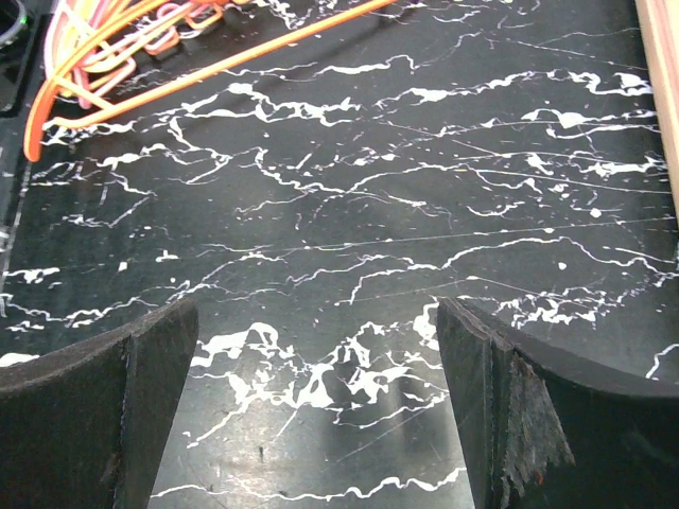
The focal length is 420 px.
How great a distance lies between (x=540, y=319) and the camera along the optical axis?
0.890ft

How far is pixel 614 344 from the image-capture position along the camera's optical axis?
26.2cm

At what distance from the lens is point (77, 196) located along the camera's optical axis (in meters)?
0.34

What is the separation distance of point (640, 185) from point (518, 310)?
13.3 centimetres

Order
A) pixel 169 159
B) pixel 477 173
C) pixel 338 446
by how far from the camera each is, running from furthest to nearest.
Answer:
pixel 169 159 → pixel 477 173 → pixel 338 446

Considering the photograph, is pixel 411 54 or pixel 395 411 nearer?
pixel 395 411

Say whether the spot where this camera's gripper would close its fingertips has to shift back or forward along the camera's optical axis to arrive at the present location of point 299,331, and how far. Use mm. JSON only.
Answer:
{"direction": "forward", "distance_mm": 134}

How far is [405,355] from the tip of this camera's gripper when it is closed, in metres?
0.14

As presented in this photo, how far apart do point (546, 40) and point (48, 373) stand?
0.41 meters

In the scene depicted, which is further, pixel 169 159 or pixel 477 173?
pixel 169 159

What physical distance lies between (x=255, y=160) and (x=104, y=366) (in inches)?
10.49

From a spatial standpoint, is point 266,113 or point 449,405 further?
point 266,113

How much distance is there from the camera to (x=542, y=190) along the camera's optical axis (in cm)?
30.2

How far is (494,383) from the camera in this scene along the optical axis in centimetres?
9.8

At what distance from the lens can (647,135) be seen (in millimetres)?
310

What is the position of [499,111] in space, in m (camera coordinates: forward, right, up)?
(0.329, 0.126, 0.116)

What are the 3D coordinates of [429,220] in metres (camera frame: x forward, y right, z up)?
(0.303, 0.064, 0.028)

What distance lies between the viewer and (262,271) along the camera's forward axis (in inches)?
11.85

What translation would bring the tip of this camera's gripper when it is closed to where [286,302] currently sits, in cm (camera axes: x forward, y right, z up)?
(14.2, -2.9, -1.4)

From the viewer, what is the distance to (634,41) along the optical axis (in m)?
0.34

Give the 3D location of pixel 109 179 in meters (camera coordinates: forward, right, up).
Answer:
(0.341, -0.190, 0.065)

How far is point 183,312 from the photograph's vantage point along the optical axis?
0.13 meters

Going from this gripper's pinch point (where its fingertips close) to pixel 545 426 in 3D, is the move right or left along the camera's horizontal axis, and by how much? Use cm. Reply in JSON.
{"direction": "right", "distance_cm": 4.5}

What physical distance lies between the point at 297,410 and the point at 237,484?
0.06 m

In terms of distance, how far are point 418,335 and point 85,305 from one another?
0.793ft

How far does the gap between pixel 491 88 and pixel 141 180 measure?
0.966ft

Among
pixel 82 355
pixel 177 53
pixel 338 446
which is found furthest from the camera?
pixel 177 53
